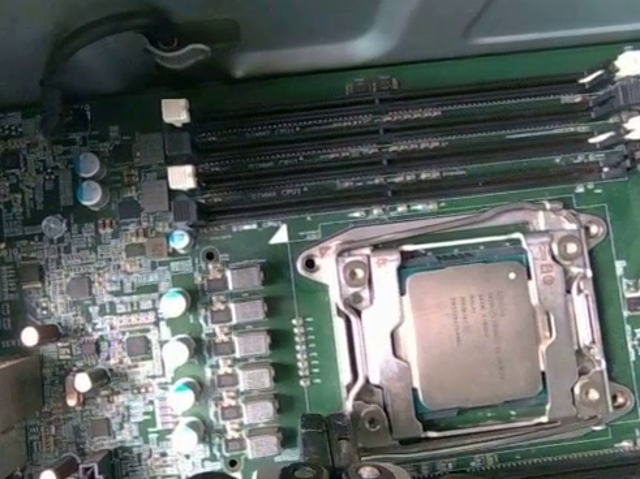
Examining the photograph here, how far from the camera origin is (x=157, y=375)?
16.2 centimetres

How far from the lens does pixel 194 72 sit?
0.163 m

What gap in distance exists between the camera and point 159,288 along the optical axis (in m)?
0.164

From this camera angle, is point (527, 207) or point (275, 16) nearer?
point (275, 16)

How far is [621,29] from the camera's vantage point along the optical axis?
175 millimetres

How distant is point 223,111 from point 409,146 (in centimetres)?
6.3

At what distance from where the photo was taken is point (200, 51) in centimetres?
14.7

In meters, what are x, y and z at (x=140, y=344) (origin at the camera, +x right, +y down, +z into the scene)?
(-0.057, 0.033, 0.162)

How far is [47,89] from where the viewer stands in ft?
0.443

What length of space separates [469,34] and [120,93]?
0.379 ft

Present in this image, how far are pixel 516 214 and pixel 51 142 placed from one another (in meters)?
0.155

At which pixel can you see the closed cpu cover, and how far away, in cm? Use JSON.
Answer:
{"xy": [360, 303], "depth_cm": 16.4}

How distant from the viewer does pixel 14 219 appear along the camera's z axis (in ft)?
0.531

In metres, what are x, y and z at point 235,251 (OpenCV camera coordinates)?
(-0.028, 0.004, 0.167)

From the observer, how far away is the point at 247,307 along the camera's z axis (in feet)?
0.520

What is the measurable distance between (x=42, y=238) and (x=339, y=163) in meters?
0.100

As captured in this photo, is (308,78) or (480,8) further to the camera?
(308,78)
